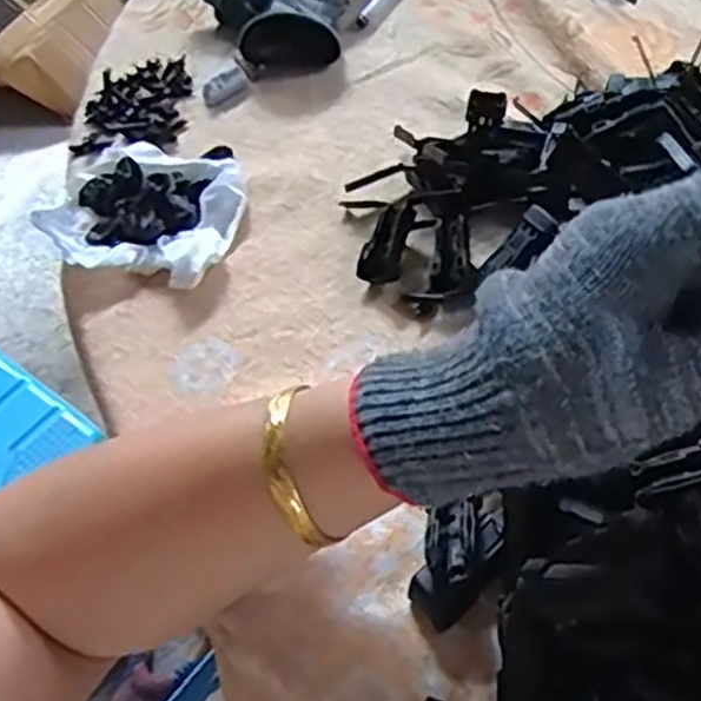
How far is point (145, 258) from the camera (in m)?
0.434
